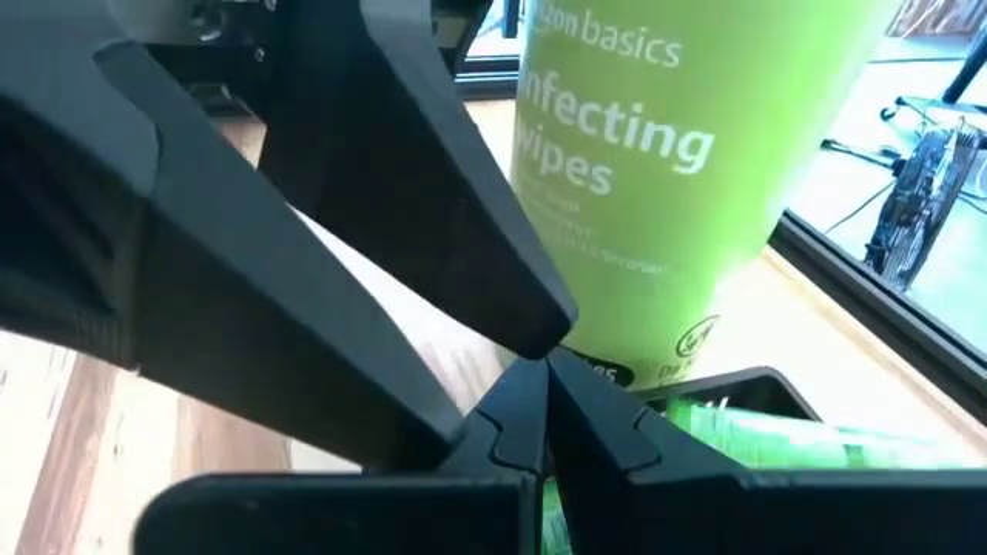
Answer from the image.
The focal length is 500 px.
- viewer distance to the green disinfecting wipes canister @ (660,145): 0.131 meters.
